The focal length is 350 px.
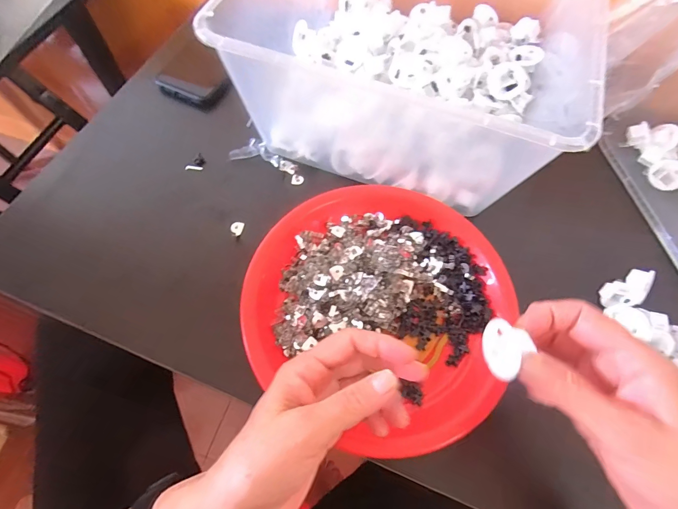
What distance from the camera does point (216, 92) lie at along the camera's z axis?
0.42 m

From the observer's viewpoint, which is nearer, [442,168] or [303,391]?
[303,391]

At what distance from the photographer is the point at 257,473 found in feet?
0.60

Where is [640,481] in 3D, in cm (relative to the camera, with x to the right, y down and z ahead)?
(14.7, 11.1, 17.2)

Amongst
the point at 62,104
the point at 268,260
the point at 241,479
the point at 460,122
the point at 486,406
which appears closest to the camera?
the point at 241,479

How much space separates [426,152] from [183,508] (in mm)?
347

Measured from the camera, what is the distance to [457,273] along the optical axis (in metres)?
0.33

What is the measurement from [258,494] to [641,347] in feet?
0.71

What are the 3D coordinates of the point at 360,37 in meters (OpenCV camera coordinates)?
(0.025, -0.262, 0.425)

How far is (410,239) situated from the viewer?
1.128ft

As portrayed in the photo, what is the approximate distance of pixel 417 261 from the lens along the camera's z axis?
33.9cm

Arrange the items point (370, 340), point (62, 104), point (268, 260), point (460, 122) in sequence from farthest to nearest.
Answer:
point (62, 104) → point (460, 122) → point (268, 260) → point (370, 340)

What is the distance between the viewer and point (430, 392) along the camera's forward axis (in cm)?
29.4

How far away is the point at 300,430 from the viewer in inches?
7.42

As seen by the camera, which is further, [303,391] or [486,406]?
[486,406]

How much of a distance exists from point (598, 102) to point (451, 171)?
0.448 feet

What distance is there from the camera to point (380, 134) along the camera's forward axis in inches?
14.50

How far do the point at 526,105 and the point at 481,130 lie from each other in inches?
2.02

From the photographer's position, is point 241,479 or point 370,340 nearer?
point 241,479

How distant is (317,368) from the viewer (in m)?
0.22

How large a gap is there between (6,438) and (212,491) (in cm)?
51.0

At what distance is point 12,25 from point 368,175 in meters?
0.53

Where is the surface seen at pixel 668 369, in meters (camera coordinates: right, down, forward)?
(0.167, 0.058, 0.179)
